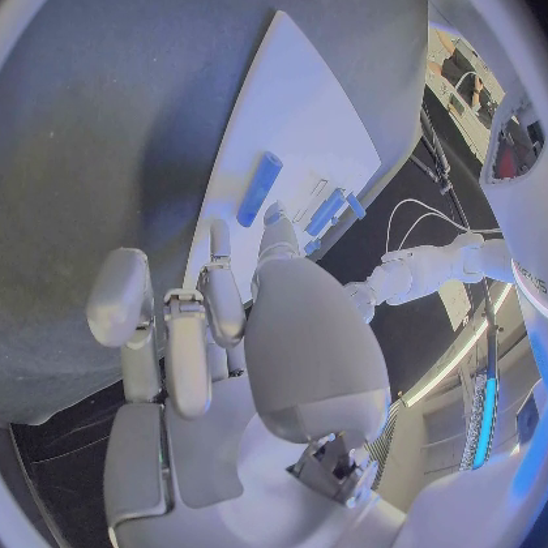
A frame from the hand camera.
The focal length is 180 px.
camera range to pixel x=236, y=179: 11.1 cm
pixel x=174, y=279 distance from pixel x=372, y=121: 27.0 cm
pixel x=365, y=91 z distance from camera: 12.1 cm
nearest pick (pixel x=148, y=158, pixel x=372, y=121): pixel x=148, y=158
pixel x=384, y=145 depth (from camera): 25.7 cm
